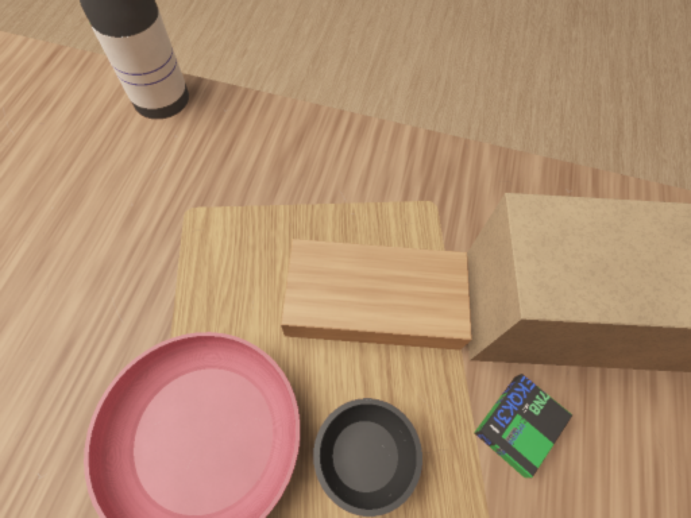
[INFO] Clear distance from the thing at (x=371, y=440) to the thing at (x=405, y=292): 46 millimetres
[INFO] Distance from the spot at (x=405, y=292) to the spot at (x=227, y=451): 169 millimetres
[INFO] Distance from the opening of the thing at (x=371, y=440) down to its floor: 23 millimetres
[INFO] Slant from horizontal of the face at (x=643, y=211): 0°
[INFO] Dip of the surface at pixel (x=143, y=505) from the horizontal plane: 34°
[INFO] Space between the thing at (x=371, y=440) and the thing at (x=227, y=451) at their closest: 10 millimetres
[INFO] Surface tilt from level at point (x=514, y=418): 0°
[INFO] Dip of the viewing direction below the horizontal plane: 65°
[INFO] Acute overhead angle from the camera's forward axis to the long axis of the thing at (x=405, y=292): 89°
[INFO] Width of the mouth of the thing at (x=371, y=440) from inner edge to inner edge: 64 millimetres
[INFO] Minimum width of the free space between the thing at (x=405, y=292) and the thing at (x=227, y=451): 23 millimetres
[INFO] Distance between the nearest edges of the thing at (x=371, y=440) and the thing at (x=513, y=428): 46 millimetres
